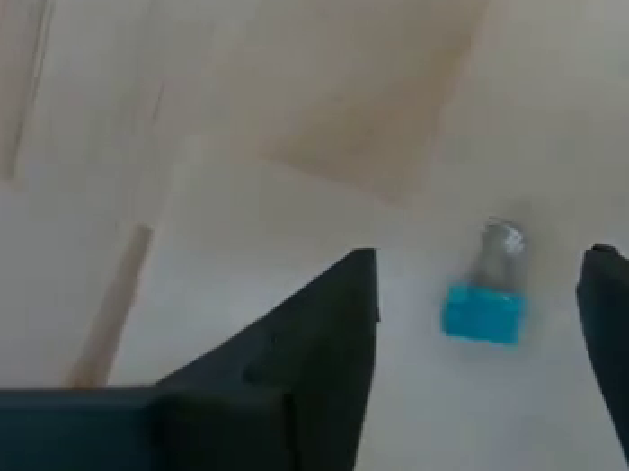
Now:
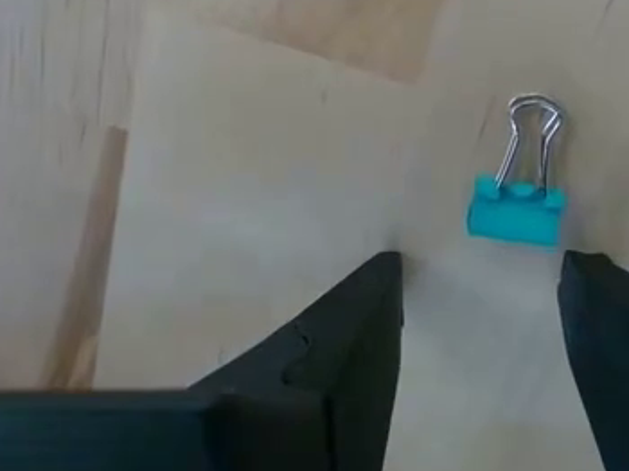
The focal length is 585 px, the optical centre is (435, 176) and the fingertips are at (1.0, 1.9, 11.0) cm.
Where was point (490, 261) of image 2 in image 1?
[459, 357]
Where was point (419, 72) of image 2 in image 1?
[405, 195]
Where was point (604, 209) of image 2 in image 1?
[555, 316]
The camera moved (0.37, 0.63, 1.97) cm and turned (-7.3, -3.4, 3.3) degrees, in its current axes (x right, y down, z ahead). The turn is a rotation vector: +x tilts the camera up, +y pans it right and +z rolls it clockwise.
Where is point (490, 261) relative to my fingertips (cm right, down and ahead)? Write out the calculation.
Match in image 1: (459, 357)
Lens distortion: small, but the parallax is too slight for a reliable depth
Estimated depth ≈ 10.8 cm
Right of the camera = (x − centre x) × depth / focal length = (490 − 435) × 10.8 / 585 = 1.0 cm
Down from the camera = (y − centre y) × depth / focal length = (261 − 176) × 10.8 / 585 = 1.6 cm
Offset = (right, down, depth) − fingertips = (1.0, 1.6, 10.8) − (1.0, 1.9, 11.0) = (0.0, -0.3, -0.2) cm
Between the fingers? yes
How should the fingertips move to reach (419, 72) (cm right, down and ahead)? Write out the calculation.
Match in image 1: (405, 195)
Lens distortion: small
With the camera's turn undone = (405, 195) rotated by (7.3, 3.4, -3.3) degrees = (439, 121)
Disparity in y = 121 − 72 = 49 px
Pixels from centre = 121 − 176 = -55 px
Depth = (focal length × move down − pixels from centre × move ahead) / disparity = (585 × 0.63 − (-55) × 1.97) / 49 = (368.55 − (-108.35)) / 49 = 476.9 / 49 = 9.7 cm
Right of the camera = (x − centre x) × depth / focal length = (419 − 435) × 9.7 / 585 = -0.3 cm
Down from the camera = (y − centre y) × depth / focal length = (72 − 176) × 9.7 / 585 = -1.7 cm
Offset = (right, down, depth) − fingertips = (-0.3, -1.7, 9.7) − (1.0, 1.9, 11.0) = (-1.3, -3.6, -1.3) cm
Between the fingers? no
